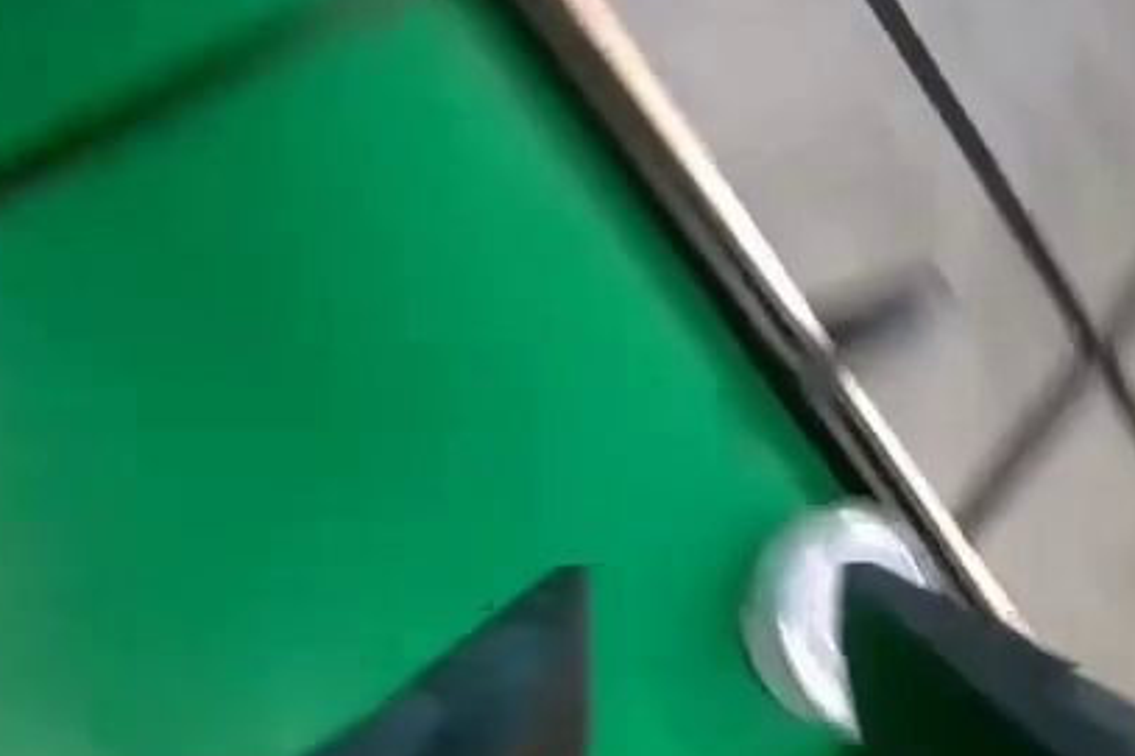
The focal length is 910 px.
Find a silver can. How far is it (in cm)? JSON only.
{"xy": [804, 615], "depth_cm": 36.2}
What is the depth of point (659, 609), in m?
0.362
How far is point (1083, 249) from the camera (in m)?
1.733
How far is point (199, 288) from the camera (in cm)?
29.7
